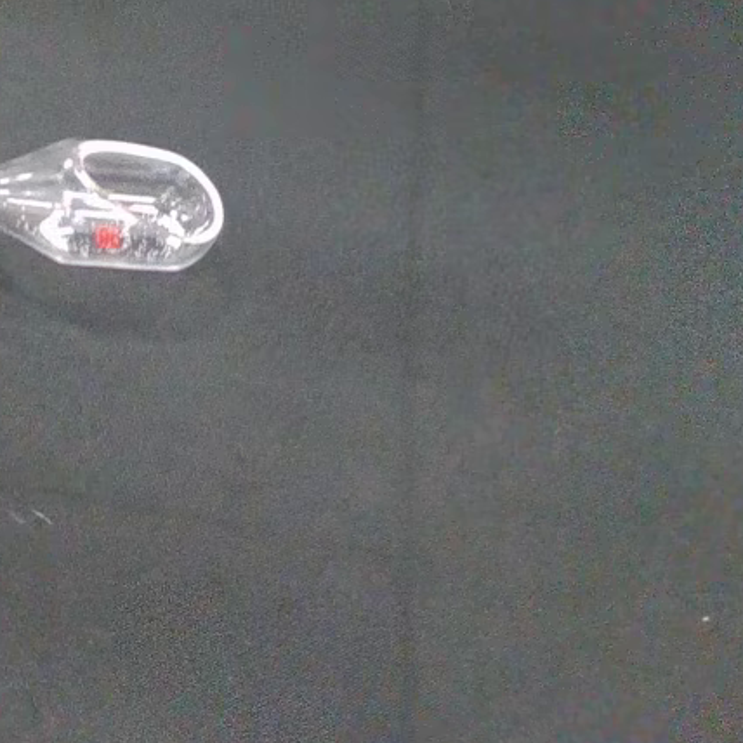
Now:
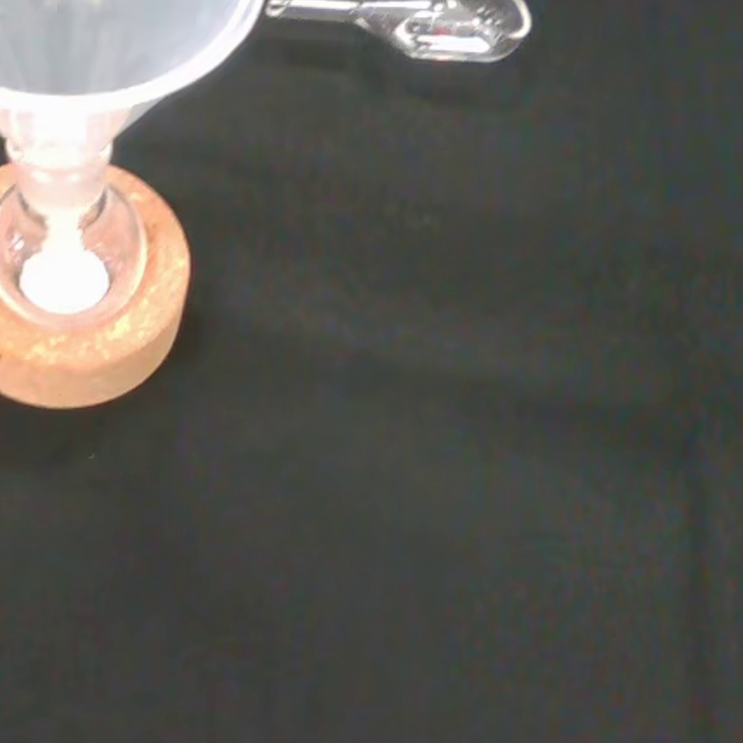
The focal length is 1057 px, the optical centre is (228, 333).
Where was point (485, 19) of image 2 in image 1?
[166, 214]
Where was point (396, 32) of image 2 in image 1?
[39, 228]
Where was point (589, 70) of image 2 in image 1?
[314, 282]
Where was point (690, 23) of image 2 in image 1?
[456, 219]
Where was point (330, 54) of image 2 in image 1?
out of view
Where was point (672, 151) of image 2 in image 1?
[418, 399]
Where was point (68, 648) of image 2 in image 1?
out of view
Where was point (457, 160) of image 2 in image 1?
[105, 415]
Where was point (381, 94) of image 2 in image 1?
[7, 316]
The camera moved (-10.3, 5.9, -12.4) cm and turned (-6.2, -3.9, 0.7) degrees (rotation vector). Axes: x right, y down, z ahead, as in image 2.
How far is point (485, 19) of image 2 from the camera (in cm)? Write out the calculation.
In image 1: (166, 214)
Lens distortion: small
With the camera's turn undone = (166, 214) rotated by (6.2, 3.9, -0.7) degrees = (235, 97)
Shift in x = 235 - 485 = -250 px
Pixels from centre = 235 - 228 = 7 px
Depth = (focal length * move right - pixels from centre * move ahead) / shift = (1057 * (-10.3) - 7 * (-12.4)) / (-250) = (-10887.1 - (-86.8)) / (-250) = -10800.3 / (-250) = 43.2 cm
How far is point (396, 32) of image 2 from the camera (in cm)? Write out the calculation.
In image 1: (39, 228)
Lens distortion: small
With the camera's turn undone = (39, 228) rotated by (6.2, 3.9, -0.7) degrees = (108, 114)
Shift in x = 108 - 396 = -288 px
Pixels from centre = 108 - 228 = -120 px
Depth = (focal length * move right - pixels from centre * move ahead) / shift = (1057 * (-10.3) - (-120) * (-12.4)) / (-288) = (-10887.1 - 1488) / (-288) = -12375.1 / (-288) = 43.0 cm
